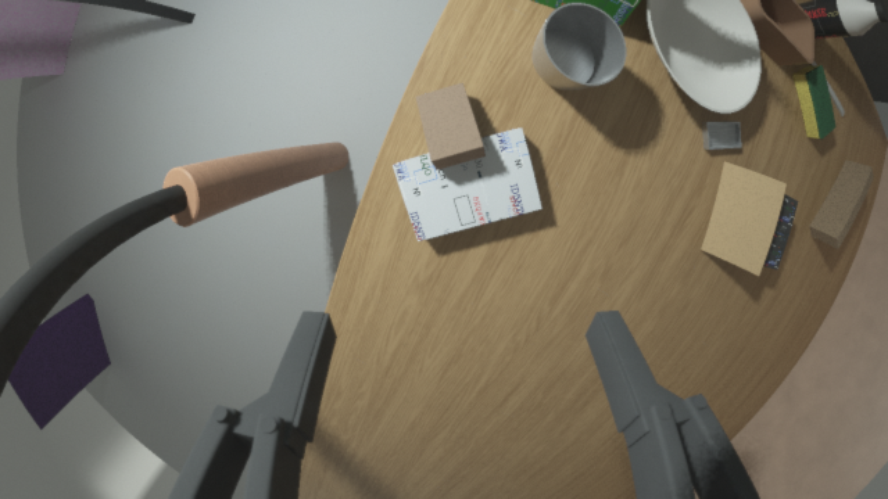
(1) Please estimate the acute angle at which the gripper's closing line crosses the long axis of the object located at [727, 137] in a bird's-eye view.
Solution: approximately 13°
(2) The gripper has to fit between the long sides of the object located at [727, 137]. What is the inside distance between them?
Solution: approximately 29 millimetres
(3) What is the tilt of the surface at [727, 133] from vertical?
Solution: approximately 89°
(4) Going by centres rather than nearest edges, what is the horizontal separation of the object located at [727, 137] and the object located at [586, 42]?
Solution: approximately 234 millimetres
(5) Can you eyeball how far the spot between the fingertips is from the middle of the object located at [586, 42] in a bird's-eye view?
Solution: approximately 182 millimetres
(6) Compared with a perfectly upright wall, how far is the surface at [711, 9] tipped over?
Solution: approximately 54°
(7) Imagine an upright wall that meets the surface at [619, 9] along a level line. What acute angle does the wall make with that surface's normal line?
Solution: approximately 64°
